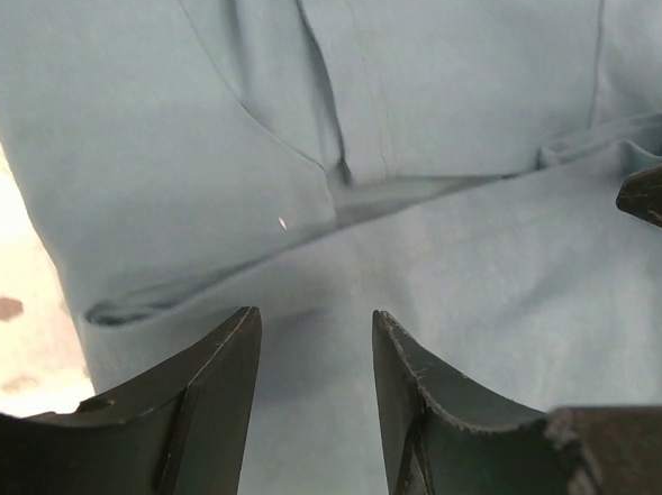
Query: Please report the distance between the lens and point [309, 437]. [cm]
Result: 18.0
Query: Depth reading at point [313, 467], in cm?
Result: 18.1
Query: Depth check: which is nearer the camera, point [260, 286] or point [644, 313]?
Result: point [260, 286]
